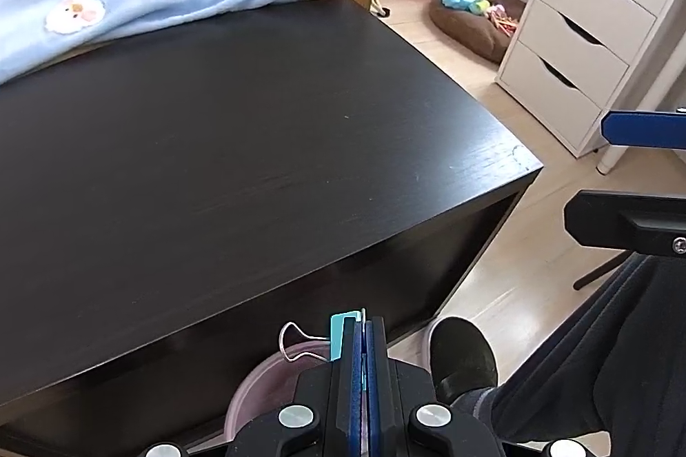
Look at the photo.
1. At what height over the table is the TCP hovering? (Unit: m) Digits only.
0.129
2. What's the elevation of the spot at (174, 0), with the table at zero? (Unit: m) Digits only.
0.032
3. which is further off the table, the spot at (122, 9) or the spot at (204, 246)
spot at (122, 9)
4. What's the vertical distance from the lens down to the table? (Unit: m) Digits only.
0.253
